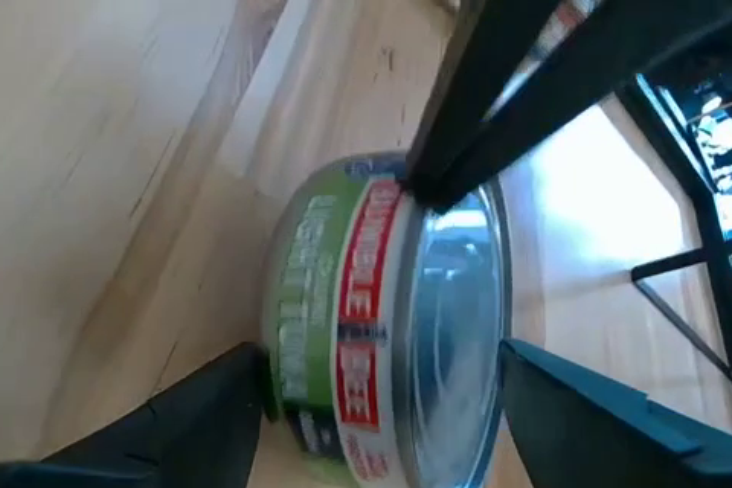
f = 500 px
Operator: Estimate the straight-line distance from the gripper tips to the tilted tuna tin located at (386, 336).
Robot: ~1 inch.
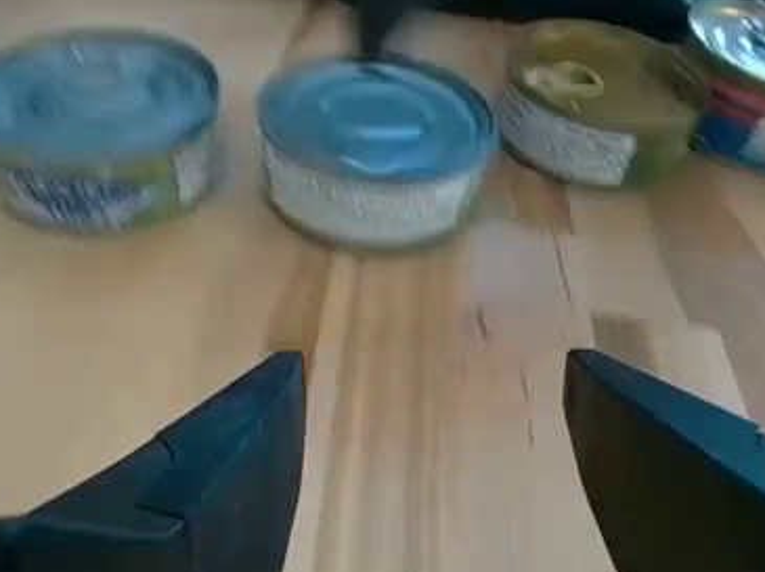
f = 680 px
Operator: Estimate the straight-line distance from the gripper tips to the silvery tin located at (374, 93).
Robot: ~7 inches.
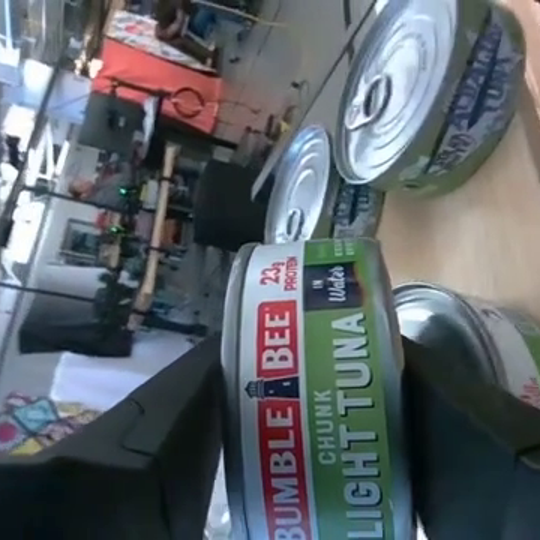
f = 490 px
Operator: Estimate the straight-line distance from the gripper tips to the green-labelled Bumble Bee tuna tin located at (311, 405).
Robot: ~1 inch.
